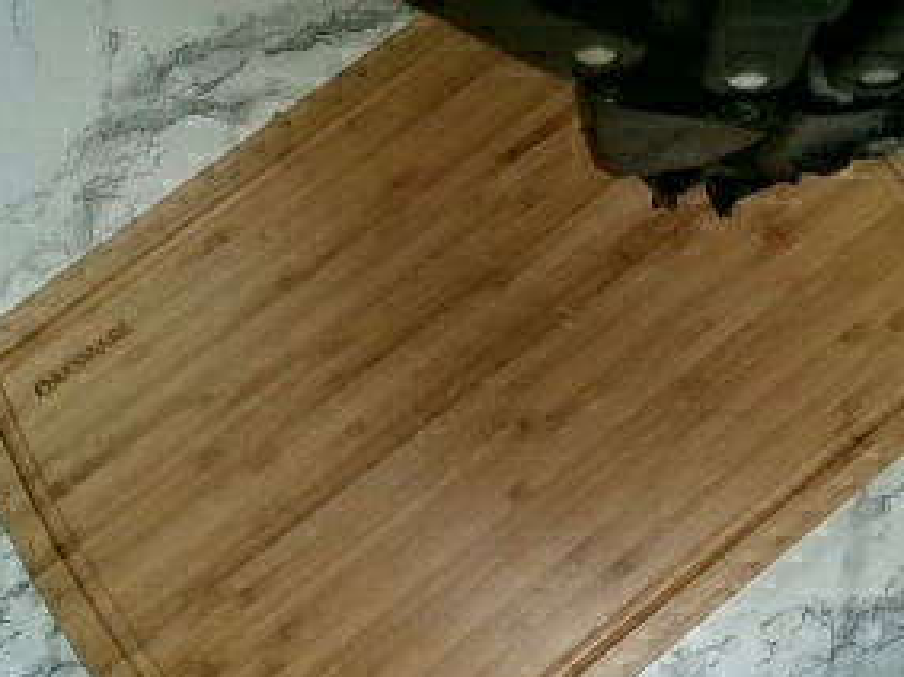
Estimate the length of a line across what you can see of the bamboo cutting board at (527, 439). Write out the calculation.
Real size ≈ 29.2 cm
Edge pixels: (291, 110), (673, 642)
Apparent size = √((673 − 291)² + (642 − 110)²) = 655 px
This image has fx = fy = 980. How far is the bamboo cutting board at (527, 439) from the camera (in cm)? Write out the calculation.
Depth = focal length × real size ÷ apparent size = 980 × 29.2 ÷ 655 = 43.7 cm
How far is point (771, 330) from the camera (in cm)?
42.8
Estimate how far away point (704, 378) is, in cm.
42.4
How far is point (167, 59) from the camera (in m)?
0.489
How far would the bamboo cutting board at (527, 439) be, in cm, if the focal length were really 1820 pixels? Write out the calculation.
Depth = focal length × real size ÷ apparent size = 1820 × 29.2 ÷ 655 = 81.1 cm
